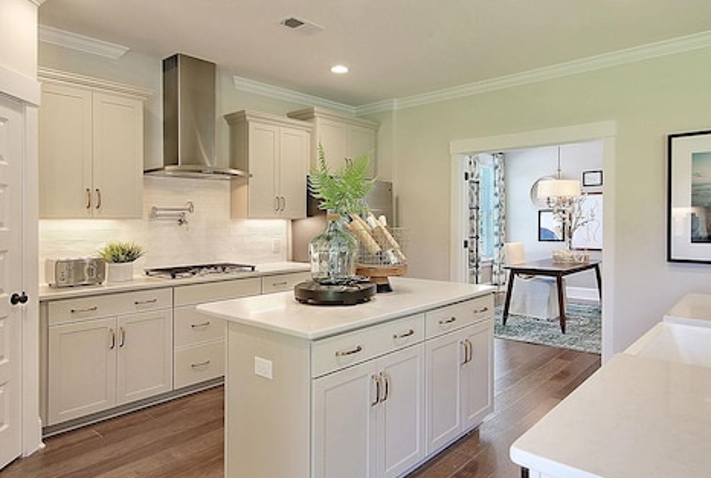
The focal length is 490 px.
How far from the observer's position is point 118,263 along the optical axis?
3.66m

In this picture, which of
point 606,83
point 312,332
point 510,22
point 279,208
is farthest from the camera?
point 279,208

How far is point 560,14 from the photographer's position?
3116 mm

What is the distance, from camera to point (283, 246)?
518 centimetres

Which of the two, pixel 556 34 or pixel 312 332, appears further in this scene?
pixel 556 34

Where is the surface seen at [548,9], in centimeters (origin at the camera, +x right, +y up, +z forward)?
(127, 150, 305)

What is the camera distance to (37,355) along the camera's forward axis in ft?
9.85

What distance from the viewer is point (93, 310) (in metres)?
3.33

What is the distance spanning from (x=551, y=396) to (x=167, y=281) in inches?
118

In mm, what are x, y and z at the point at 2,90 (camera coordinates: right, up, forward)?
(-1832, 776, 2659)

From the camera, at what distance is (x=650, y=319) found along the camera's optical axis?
3.80 meters

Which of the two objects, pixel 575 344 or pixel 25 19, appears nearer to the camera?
pixel 25 19

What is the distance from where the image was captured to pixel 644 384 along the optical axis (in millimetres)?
1252

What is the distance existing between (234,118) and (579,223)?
5.80 meters

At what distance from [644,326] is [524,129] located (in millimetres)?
2025

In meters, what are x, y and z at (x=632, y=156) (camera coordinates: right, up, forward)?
(2.30, 0.68, 3.85)

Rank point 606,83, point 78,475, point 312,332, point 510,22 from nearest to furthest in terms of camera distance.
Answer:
point 312,332 → point 78,475 → point 510,22 → point 606,83

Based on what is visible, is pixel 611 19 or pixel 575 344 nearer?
pixel 611 19

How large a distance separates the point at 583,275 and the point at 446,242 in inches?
148

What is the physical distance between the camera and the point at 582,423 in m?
1.01

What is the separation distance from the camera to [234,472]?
92.5 inches

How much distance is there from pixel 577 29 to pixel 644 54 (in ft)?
2.61

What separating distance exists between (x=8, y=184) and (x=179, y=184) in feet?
5.54
